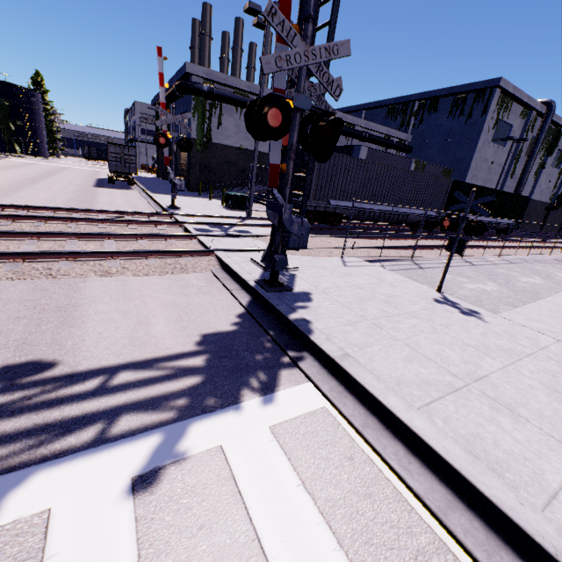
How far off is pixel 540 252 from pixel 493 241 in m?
3.12

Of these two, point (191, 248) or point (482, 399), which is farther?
point (191, 248)

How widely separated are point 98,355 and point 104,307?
1.54 meters

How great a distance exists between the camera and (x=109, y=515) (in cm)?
224

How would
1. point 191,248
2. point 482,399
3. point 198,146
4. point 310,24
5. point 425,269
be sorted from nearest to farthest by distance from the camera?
1. point 482,399
2. point 310,24
3. point 191,248
4. point 425,269
5. point 198,146

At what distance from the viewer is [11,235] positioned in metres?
7.79

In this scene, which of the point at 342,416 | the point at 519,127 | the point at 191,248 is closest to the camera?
the point at 342,416

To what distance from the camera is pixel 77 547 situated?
203 cm

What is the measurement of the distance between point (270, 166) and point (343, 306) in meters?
3.30

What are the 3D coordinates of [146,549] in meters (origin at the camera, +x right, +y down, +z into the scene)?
(-1.00, 1.98, 2.08)

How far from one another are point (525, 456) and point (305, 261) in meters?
7.01

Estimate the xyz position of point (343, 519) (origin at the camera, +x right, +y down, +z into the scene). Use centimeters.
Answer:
(55, 207, 244)

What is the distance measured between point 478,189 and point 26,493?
28.6 metres

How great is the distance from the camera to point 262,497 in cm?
252

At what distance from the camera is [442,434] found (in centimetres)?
312

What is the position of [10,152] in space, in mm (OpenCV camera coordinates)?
(-51380, -24479, 53469)

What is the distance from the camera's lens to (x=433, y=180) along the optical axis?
64.0 feet

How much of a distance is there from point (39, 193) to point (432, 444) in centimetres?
2168

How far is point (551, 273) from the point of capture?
14844mm

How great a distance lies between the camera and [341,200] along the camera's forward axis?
16219 millimetres

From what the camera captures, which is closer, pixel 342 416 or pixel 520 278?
pixel 342 416

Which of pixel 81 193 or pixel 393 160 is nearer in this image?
pixel 81 193

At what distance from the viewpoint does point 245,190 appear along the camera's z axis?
94.7ft
